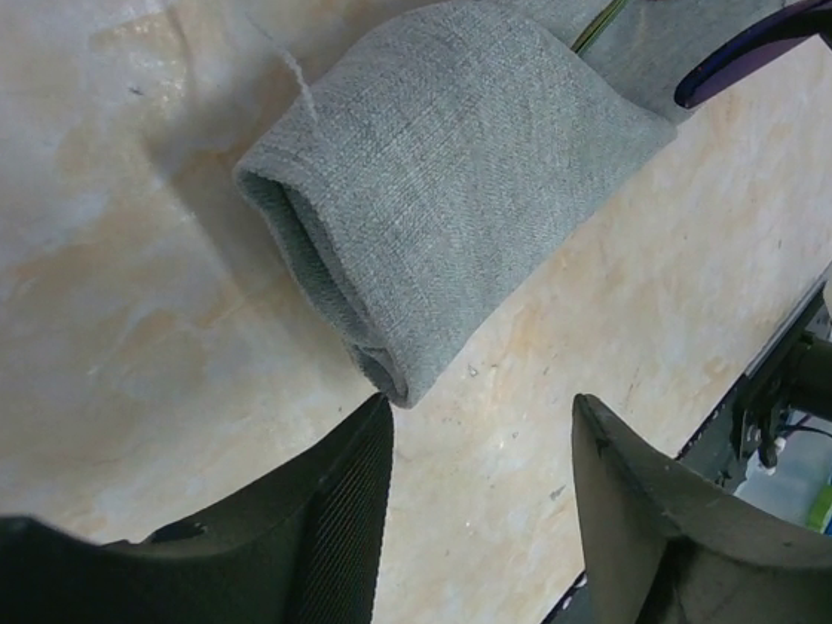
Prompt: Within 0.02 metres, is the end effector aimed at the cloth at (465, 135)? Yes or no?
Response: no

